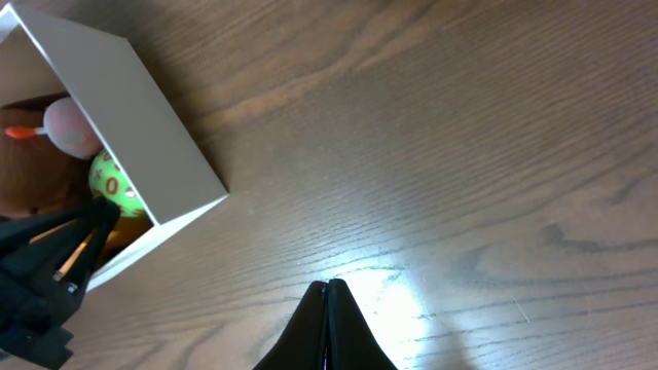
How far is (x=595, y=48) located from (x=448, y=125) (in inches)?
4.55

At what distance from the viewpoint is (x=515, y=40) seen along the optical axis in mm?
255

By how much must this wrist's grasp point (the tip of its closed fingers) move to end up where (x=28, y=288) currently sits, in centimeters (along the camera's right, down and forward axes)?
(-17.8, 2.8, 10.4)

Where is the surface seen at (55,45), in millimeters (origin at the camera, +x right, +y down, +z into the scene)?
(-192, -98, 235)

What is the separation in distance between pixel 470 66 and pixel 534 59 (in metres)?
0.046

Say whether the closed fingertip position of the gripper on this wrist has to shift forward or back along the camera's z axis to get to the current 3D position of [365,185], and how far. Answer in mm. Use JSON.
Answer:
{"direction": "forward", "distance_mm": 203}

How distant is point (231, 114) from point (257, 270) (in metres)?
0.156

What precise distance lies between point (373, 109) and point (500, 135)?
10.4 cm

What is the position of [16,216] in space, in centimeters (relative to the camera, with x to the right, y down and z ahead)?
(-27.9, 3.0, 29.8)

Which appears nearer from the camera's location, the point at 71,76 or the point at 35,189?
the point at 71,76

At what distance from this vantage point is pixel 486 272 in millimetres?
289

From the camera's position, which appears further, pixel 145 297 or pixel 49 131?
pixel 145 297

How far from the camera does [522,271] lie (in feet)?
0.927

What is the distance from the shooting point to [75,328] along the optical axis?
1.316 ft

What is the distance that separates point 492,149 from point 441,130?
44 millimetres

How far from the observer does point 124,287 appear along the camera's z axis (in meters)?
0.374

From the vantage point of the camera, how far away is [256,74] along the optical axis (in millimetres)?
302

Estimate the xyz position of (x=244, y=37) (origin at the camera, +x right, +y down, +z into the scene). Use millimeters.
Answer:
(-73, -131, 298)

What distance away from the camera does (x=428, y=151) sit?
282 mm

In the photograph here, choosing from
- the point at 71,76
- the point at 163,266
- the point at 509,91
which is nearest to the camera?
the point at 71,76

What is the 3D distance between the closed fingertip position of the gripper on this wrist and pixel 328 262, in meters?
0.227

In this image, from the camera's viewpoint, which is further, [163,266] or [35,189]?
[163,266]

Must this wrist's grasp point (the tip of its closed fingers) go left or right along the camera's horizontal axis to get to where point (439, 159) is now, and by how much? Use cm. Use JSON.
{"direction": "right", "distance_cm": 9.6}

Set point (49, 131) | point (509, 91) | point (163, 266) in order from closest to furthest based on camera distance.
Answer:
point (509, 91), point (49, 131), point (163, 266)

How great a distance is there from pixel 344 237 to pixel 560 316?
0.196 metres

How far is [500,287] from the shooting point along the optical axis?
0.289m

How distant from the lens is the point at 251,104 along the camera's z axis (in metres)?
0.307
